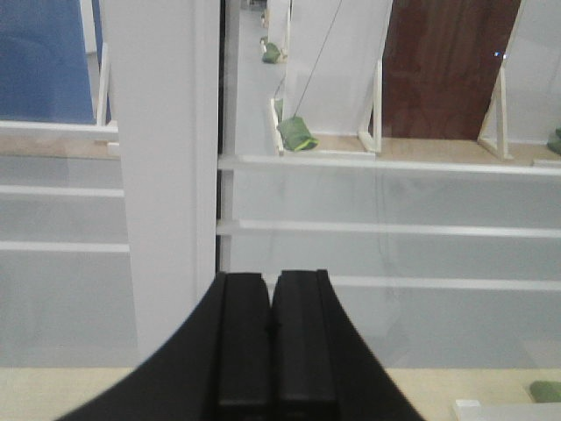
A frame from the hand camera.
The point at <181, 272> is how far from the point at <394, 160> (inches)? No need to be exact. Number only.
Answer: 9
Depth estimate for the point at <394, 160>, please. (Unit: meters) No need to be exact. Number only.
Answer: 0.39
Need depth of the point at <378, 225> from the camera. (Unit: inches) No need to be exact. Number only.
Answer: 17
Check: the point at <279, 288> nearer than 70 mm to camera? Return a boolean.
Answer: False
